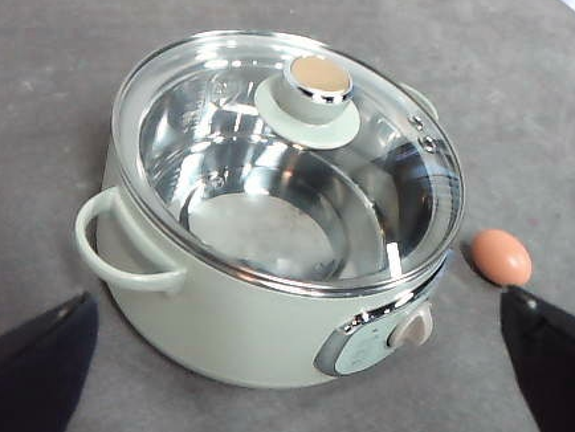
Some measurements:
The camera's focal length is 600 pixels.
What offset, measured in the gripper's frame, separates the fingertips from the knob at (415, 329)? Tell me briefly. Go 7.3 centimetres to the right, 14.6 centimetres down and 21.2 centimetres forward.
am I lined up on the lid to within 5 centimetres
Reply YES or NO. NO
Find the left/right offset of the egg relative to the tips of the gripper. Tell me briefly. Maybe 17.8 centimetres to the right.
